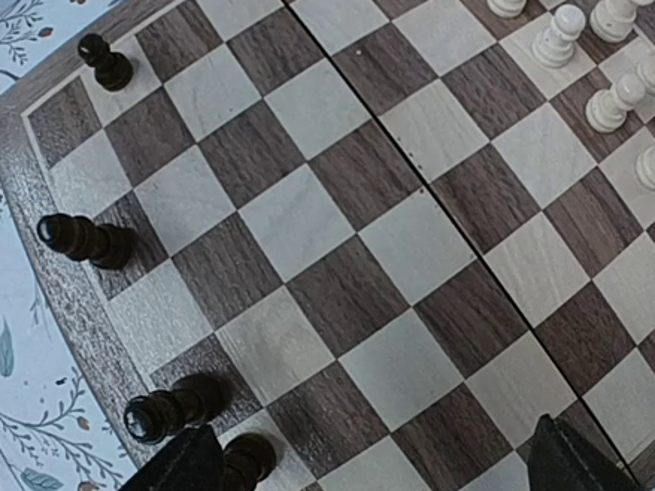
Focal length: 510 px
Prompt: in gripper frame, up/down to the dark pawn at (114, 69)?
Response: up: 2.2 inches

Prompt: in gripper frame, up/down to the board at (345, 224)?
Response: up: 0.2 inches

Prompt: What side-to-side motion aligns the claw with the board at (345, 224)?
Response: left: 0.3 inches

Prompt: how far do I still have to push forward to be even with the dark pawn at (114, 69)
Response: 4.7 inches

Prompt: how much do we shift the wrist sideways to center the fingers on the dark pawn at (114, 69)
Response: left: 3.9 inches

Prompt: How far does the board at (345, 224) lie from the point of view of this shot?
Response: 6.7 inches

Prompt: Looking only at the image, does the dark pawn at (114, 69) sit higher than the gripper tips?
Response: yes

